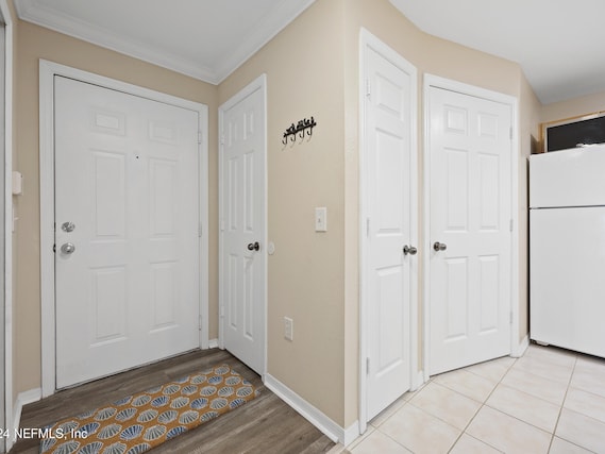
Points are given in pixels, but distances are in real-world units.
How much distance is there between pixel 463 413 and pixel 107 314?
238cm

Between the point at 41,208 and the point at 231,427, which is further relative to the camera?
the point at 41,208

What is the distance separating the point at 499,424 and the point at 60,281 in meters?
2.75

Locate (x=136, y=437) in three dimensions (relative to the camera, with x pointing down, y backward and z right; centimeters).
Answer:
(107, -150, -84)

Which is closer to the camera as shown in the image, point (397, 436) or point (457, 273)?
point (397, 436)

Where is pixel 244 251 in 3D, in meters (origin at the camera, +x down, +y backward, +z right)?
(0.19, -2.22, -0.44)

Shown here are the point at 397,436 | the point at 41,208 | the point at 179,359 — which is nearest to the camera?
the point at 397,436

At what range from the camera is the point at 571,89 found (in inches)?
108

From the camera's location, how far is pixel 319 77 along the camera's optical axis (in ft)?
5.10

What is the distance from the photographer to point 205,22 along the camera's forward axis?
1.92 metres

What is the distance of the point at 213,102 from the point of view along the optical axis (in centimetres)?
257

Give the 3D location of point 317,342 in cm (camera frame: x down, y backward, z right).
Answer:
(64, -159, 8)

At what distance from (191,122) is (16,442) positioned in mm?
2238

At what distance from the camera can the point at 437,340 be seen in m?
2.00

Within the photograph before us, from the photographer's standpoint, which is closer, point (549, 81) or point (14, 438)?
point (14, 438)

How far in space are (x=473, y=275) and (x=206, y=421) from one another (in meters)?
2.01

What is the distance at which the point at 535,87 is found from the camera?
272 cm

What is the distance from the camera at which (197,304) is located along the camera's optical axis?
251 cm

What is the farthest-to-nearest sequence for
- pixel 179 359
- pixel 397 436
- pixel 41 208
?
pixel 179 359 > pixel 41 208 > pixel 397 436

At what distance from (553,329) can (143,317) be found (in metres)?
3.35

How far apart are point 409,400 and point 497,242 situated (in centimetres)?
135

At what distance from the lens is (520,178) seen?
233 centimetres

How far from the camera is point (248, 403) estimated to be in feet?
5.78
